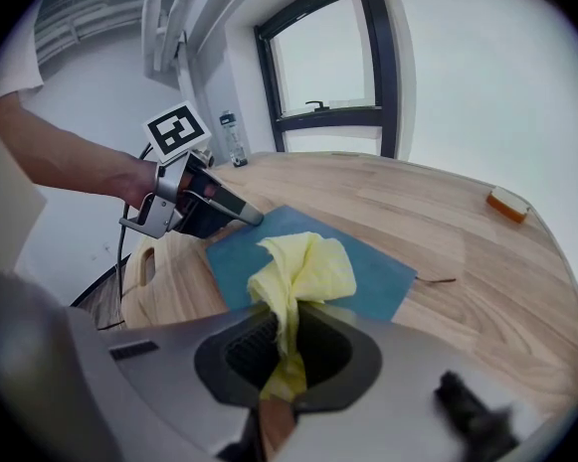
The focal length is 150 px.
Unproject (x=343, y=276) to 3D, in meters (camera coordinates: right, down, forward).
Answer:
(0.041, 0.034, 0.106)

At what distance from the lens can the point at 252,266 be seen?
0.156 meters

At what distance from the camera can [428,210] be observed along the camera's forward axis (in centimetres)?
18.8

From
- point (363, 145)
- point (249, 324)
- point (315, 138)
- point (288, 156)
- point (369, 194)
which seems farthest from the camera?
point (315, 138)

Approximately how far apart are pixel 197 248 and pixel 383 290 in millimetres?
247

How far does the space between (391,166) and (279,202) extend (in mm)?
355

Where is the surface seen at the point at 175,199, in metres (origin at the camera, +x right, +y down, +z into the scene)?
(-0.124, -0.034, 0.140)

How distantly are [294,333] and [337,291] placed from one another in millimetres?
42

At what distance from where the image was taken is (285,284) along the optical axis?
0.097m

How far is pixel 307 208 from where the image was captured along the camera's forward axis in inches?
9.81

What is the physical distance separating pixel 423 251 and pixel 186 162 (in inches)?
11.03

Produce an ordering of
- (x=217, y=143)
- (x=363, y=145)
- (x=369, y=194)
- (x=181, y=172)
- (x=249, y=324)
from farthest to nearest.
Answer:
(x=217, y=143)
(x=363, y=145)
(x=369, y=194)
(x=181, y=172)
(x=249, y=324)

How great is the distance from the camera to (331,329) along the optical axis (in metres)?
0.065

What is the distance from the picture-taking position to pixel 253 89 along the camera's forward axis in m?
0.886

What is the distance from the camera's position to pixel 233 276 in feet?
0.493

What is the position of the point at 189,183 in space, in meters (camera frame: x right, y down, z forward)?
(-0.120, -0.057, 0.157)

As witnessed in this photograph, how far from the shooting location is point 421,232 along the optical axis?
157mm

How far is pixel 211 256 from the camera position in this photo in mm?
179

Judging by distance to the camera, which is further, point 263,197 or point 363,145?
point 363,145

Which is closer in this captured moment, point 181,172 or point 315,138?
point 181,172

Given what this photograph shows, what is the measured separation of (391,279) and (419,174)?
1.203 feet

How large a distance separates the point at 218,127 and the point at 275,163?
125.5 centimetres

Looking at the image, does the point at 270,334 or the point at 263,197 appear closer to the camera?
the point at 270,334
